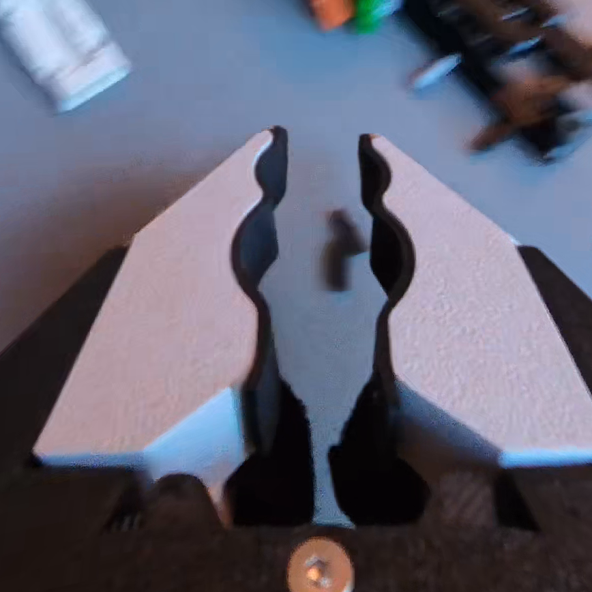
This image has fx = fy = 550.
Give me the depth of the small dark pin @ 342,249. Answer in cm. Tell me briefly.
=> Approximately 17.7 cm.
Looking at this photo, would you say point 379,91 is nearer to the camera than point 522,251?
=> No.
depth of point 341,440
Answer in cm. Tell me briefly.
=> Looks like 16.9 cm.
If I'm looking through this camera, how far away is point 113,511, in cm? Tell me briefly.
=> Roughly 6.5 cm from the viewpoint.
